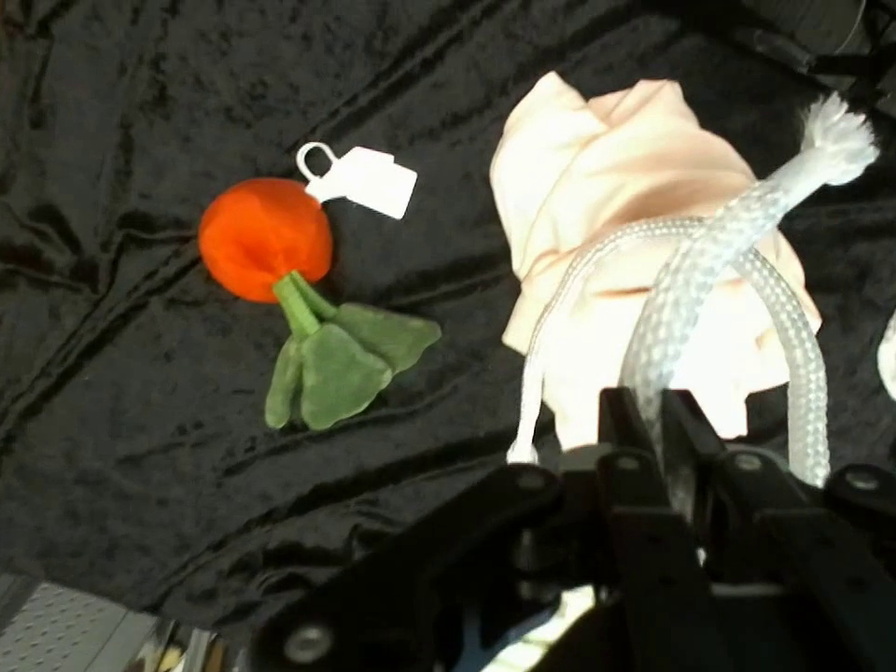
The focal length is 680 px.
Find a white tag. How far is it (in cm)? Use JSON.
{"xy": [377, 180], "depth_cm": 46.1}
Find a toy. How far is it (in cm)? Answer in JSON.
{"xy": [298, 306], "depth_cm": 42.1}
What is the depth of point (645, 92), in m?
0.406
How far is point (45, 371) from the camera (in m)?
0.511
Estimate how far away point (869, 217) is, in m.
0.465
